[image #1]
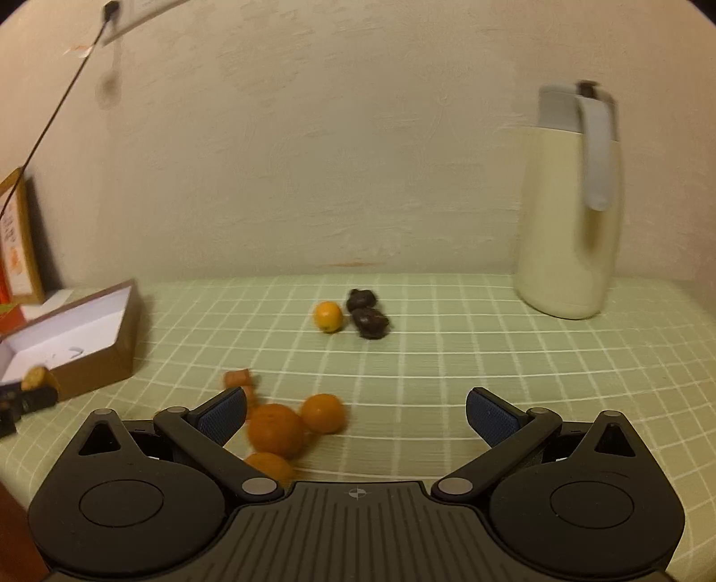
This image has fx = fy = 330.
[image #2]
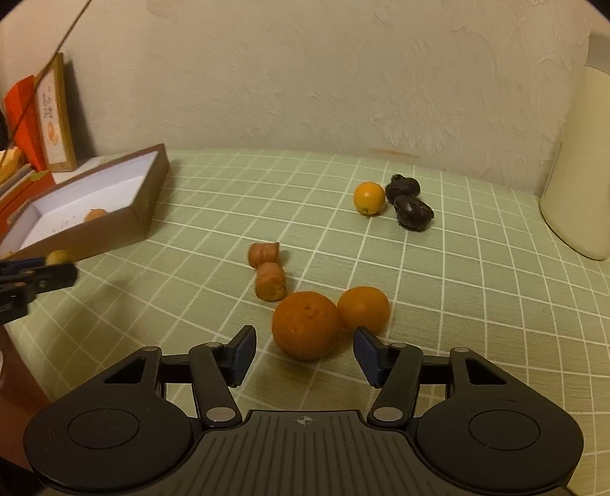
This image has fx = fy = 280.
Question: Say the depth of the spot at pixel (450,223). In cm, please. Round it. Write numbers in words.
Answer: Twenty-seven centimetres

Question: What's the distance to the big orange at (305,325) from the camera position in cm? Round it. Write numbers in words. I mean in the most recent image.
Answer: Fifteen centimetres

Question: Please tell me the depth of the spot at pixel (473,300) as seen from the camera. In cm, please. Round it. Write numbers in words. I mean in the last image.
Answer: Twenty centimetres

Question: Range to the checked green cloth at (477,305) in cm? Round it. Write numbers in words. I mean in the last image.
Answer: Nineteen centimetres

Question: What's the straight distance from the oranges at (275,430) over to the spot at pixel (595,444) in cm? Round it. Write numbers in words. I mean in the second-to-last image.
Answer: Twenty centimetres

